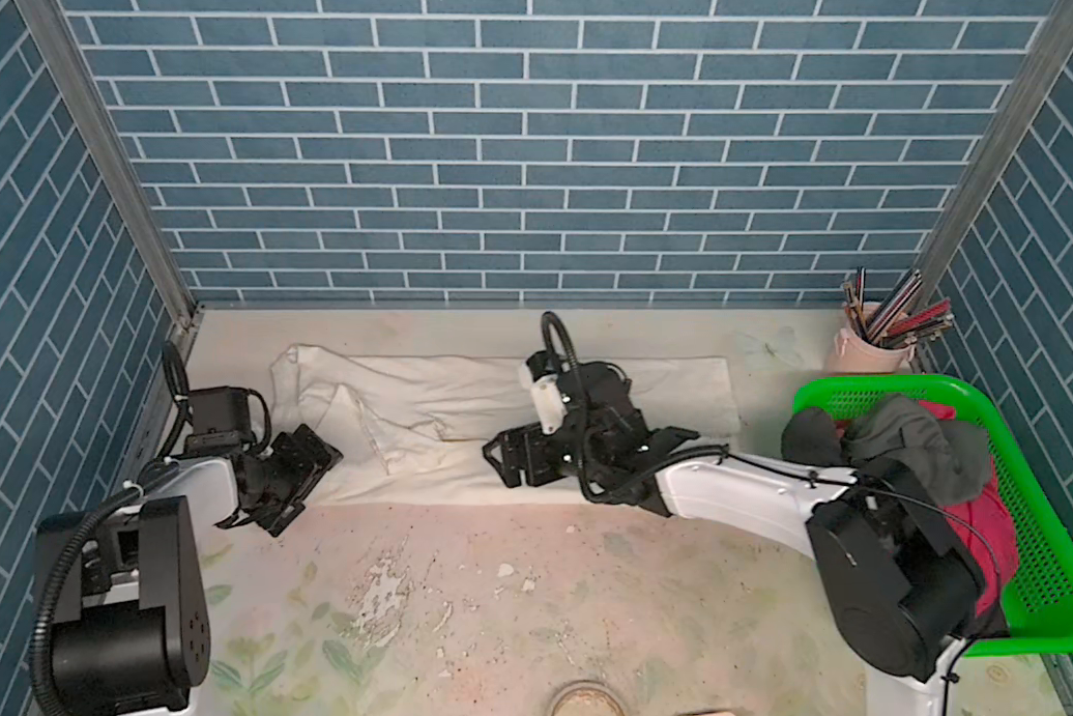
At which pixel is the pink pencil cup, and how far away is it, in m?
(848, 353), 1.065 m
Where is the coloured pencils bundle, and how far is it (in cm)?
(896, 315), 107.1 cm
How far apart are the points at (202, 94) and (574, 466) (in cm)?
67.9
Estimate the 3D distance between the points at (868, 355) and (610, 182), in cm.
43.4
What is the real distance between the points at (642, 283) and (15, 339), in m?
0.866
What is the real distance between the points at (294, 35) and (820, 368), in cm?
87.1
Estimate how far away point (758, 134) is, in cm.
102.9
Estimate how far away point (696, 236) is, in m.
1.166
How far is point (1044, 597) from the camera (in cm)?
88.0
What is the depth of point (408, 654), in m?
0.880
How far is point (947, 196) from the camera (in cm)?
111.6
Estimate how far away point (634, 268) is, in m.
1.211
